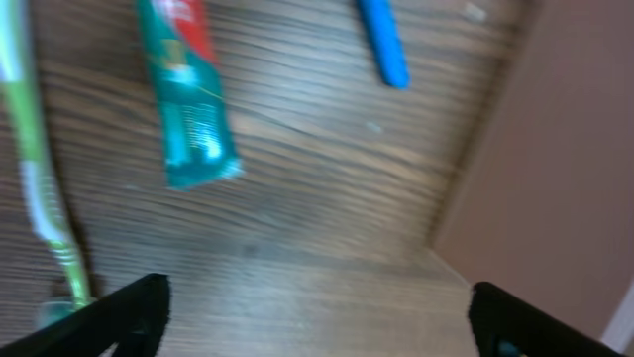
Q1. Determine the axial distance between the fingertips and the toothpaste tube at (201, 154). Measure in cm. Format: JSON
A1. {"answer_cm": 6.7}

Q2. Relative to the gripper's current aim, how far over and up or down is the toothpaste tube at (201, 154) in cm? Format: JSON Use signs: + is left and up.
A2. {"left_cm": 5.3, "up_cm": 1.7}

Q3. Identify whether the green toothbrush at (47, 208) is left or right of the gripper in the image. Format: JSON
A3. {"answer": "left"}

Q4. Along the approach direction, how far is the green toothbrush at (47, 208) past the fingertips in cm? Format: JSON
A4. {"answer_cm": 5.1}

